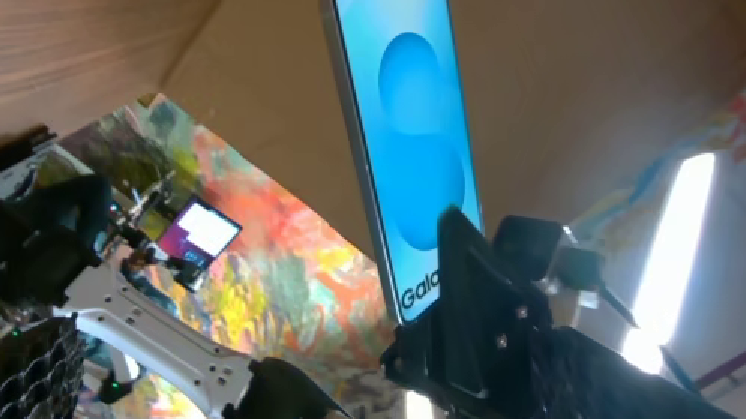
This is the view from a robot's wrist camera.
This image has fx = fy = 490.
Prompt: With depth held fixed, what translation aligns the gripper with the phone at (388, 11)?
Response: 1.1 in right; 1.8 in up

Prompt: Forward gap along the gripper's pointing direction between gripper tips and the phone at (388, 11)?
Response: 5.0 in

